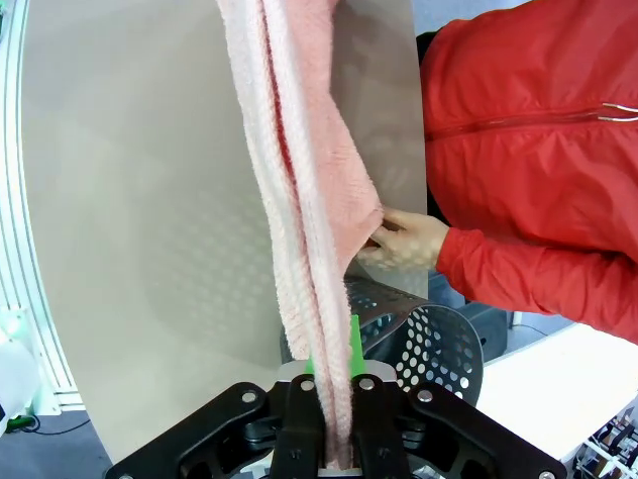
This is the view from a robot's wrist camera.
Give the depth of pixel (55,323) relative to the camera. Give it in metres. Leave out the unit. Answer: 0.431
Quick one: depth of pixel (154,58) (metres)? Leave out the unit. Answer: 0.414
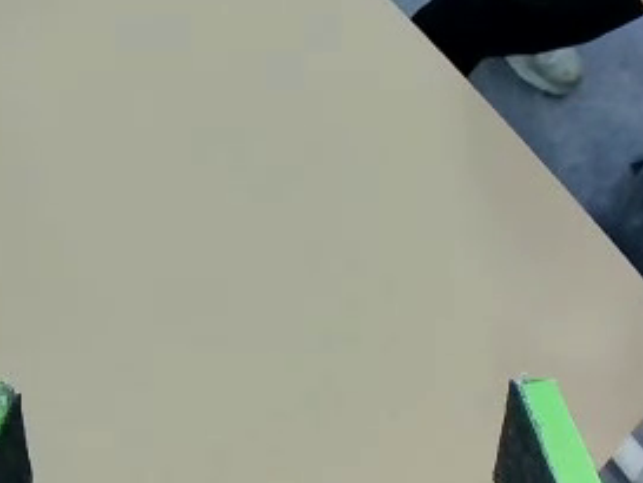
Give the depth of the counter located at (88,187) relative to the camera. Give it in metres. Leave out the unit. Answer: 0.613
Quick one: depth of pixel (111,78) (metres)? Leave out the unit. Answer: 0.630
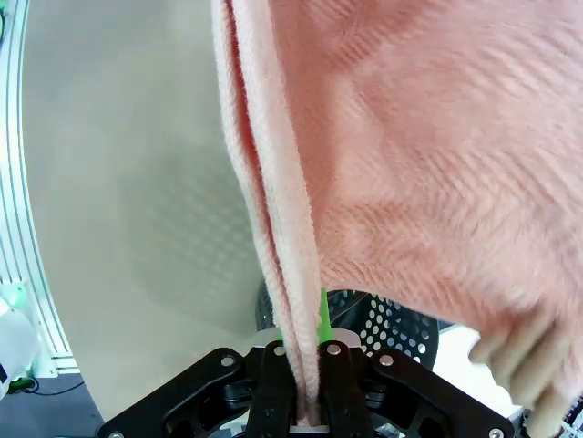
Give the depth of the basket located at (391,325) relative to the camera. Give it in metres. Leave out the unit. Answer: 0.507
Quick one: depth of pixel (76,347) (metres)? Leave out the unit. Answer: 0.456
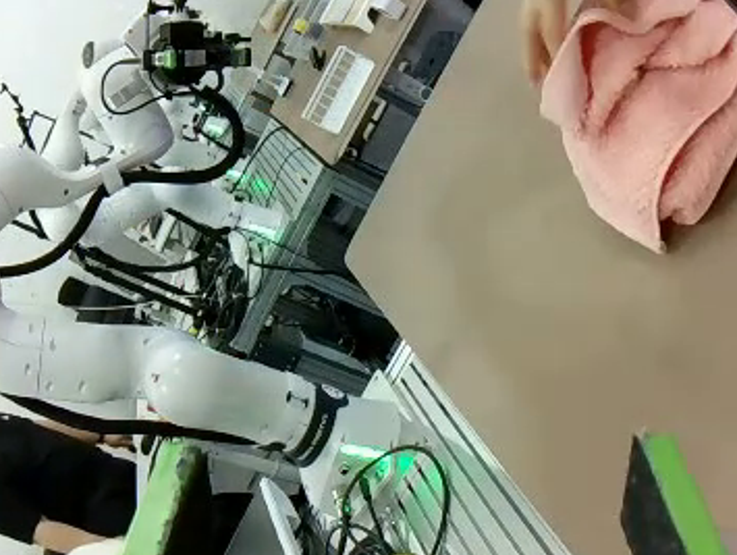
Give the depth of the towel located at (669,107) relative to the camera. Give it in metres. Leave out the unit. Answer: 0.584
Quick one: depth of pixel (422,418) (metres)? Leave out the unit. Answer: 1.102
